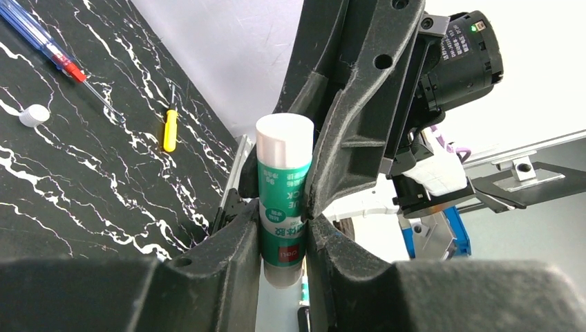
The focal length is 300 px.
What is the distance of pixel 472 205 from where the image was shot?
2860 mm

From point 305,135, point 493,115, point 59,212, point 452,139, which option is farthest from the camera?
point 452,139

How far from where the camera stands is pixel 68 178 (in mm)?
358

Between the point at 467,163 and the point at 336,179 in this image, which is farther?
the point at 467,163

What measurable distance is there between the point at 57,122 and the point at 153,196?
161 mm

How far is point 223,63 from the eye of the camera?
2.198ft

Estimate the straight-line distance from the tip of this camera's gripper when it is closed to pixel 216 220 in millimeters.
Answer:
478

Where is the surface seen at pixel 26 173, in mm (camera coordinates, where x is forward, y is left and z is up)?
(319, 283, -5)

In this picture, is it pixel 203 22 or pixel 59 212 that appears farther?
pixel 203 22

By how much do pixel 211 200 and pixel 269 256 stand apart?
50.2cm

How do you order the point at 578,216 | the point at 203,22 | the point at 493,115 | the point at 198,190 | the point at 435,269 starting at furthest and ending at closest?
1. the point at 578,216
2. the point at 493,115
3. the point at 203,22
4. the point at 198,190
5. the point at 435,269

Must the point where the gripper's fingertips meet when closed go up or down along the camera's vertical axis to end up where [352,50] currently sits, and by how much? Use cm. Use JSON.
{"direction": "up", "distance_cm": 8.0}

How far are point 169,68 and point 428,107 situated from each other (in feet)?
1.722

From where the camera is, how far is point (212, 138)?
67.3 centimetres

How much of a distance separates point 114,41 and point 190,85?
0.599 feet

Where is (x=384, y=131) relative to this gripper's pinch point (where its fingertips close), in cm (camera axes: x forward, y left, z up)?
(0.4, -5.2, 3.7)

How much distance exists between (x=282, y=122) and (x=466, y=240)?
279.8 cm

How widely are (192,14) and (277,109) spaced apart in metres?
0.587

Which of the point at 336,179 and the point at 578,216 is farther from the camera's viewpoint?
the point at 578,216

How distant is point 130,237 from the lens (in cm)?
41.0

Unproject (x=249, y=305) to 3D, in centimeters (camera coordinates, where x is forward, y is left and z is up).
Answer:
(9.8, 1.2, -4.5)

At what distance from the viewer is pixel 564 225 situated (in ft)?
7.924

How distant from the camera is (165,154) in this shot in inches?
20.55

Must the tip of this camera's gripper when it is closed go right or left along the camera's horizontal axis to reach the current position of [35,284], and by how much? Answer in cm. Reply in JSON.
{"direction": "left", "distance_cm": 2.5}

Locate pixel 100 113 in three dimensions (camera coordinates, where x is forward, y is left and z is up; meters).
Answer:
(0.426, 0.269, 0.079)

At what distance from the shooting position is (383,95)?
0.497 ft

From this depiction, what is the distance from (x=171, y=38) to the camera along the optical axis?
0.627 m
